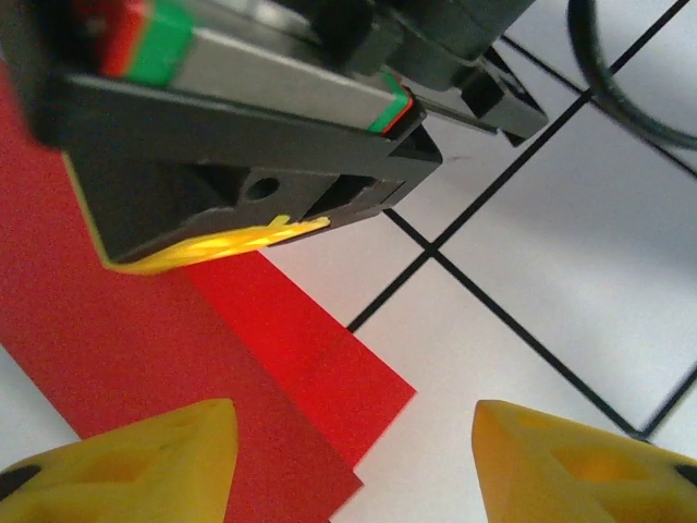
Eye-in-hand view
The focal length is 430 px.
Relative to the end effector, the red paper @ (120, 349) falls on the left.
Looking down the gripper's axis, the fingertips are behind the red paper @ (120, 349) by 6.8 centimeters.
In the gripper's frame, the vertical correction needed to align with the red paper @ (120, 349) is 3.4 centimeters down.
